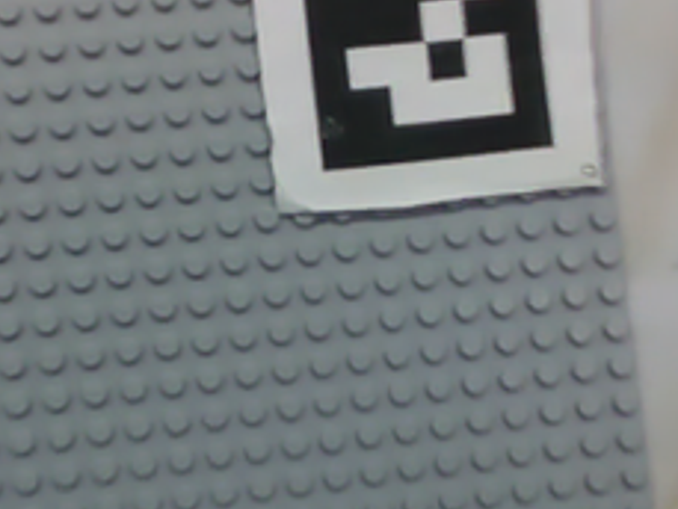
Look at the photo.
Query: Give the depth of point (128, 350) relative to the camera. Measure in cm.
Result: about 27.1 centimetres
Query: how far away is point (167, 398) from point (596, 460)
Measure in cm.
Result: about 9.3 centimetres
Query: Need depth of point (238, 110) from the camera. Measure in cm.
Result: about 28.1 centimetres
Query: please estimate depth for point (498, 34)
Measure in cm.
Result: about 29.0 centimetres
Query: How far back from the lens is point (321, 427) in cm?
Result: about 27.9 centimetres
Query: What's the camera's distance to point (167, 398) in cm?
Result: about 27.4 centimetres
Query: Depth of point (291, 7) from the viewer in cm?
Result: about 28.2 centimetres
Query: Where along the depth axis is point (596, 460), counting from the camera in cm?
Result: about 29.0 centimetres
